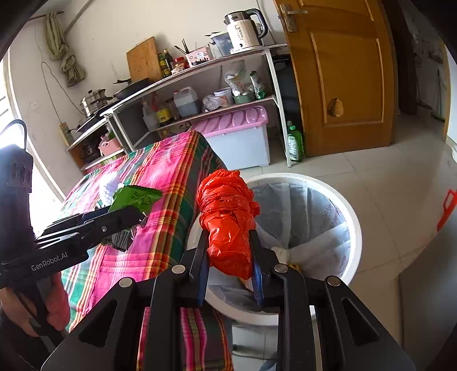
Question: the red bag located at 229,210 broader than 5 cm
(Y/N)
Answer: N.

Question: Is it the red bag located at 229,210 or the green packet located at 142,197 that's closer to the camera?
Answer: The red bag.

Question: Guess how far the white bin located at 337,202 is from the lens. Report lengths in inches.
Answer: 8.9 in.

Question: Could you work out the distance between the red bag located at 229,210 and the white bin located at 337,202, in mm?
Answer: 191 mm.

